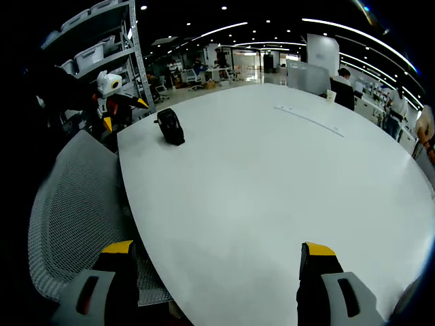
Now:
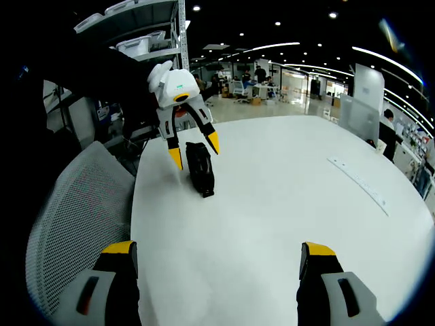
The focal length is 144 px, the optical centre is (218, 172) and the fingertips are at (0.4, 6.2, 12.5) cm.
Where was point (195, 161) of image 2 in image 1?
[165, 118]
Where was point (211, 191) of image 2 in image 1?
[182, 139]
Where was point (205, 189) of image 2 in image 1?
[177, 139]
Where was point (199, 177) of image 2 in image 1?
[171, 131]
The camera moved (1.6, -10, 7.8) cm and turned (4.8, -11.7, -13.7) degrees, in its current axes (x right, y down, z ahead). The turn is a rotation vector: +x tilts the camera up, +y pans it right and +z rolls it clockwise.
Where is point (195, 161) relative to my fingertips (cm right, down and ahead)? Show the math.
Same point in image 1: (165, 118)
Lens distortion: too large to triangulate
Estimated depth ~ 27.6 cm
Right of the camera ~ -4.6 cm
Down from the camera ~ -2.1 cm
From the fingertips = (right, down, depth) - fingertips = (-4.6, -2.1, 27.6) - (0.4, 6.2, 12.5) = (-5.0, -8.3, 15.1) cm
Would closing now pinch that exact spot? no
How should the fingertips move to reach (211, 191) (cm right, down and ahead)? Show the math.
Same point in image 1: (182, 139)
Lens distortion: small
With the camera's turn undone = (182, 139) rotated by (-4.8, 11.7, 13.7) degrees = (219, 148)
Shift in y = 148 - 191 = -43 px
Pixels from centre = 148 - 172 = -24 px
Depth = (focal length * move down - pixels from centre * move ahead) / shift = (144 * (-10) - (-24) * 7.8) / (-43) = (-1440 - (-187.2)) / (-43) = -1252.8 / (-43) = 29.1 cm
Right of the camera = (x - centre x) * depth / focal length = (211 - 218) * 29.1 / 144 = -1.4 cm
Down from the camera = (y - centre y) * depth / focal length = (191 - 172) * 29.1 / 144 = 3.8 cm
From the fingertips = (right, down, depth) - fingertips = (-1.4, 3.8, 29.1) - (0.4, 6.2, 12.5) = (-1.8, -2.4, 16.6) cm
Would closing now pinch that exact spot? no
